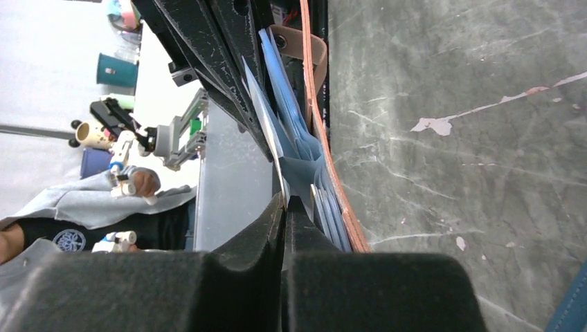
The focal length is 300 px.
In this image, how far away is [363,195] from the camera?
0.886 feet

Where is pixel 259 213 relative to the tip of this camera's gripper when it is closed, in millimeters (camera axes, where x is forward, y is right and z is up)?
(295, -53, -53)

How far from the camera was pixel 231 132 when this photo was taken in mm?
601

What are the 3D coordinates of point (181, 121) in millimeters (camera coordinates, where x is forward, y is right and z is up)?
(998, -391, 144)

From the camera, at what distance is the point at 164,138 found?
3.262 feet

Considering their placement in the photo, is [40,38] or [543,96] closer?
[543,96]

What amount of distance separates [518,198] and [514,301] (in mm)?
56

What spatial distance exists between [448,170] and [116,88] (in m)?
2.839

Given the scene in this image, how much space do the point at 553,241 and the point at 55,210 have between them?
3.875ft

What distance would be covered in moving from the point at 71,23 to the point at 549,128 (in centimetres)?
321.9

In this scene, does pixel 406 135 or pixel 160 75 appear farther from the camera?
pixel 160 75

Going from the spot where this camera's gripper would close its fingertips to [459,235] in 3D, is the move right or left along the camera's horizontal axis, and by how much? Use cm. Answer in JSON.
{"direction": "right", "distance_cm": 10.9}

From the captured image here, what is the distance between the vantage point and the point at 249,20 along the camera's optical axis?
0.152m

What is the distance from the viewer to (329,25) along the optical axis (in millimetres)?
350

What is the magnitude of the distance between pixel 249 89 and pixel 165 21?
66 millimetres

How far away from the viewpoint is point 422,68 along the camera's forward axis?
0.231 metres

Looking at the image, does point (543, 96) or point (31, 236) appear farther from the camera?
point (31, 236)

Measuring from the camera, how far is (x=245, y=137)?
1.743ft

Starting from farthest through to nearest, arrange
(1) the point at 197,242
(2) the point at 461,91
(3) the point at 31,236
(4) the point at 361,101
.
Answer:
(3) the point at 31,236
(1) the point at 197,242
(4) the point at 361,101
(2) the point at 461,91

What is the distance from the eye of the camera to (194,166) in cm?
115.6

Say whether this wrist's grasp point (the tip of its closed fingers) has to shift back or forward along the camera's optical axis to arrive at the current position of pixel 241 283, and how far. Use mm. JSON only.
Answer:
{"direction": "back", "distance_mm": 105}

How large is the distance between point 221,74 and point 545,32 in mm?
178

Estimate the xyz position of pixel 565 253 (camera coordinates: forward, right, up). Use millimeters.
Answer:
(146, 132, -44)

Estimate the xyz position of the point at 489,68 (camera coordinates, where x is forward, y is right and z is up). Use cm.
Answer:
(18.8, 12.0, 6.1)

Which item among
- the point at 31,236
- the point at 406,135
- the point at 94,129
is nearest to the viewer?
the point at 406,135

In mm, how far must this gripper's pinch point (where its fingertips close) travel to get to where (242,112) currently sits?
54

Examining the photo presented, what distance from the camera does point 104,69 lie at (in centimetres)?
232.5
